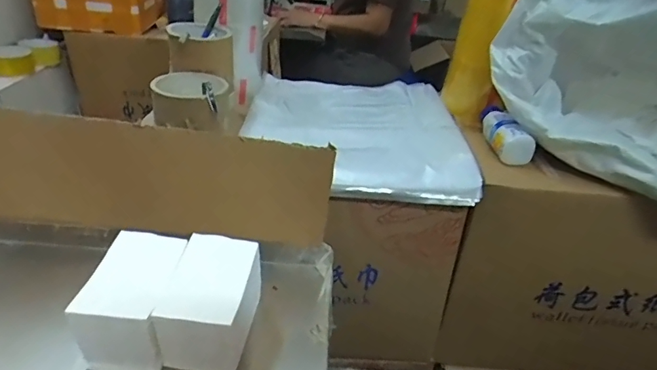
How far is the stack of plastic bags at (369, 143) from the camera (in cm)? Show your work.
Endpoints: (240, 132), (469, 148)
Physical size ~ 37.8 cm
Size in the image = sqrt((469 - 240)**2 + (148 - 132)**2) = 230 px
Focal length ~ 450 px
Depth = focal length * physical size / size in the image = 450 * 37.8 / 230 = 74.0 cm
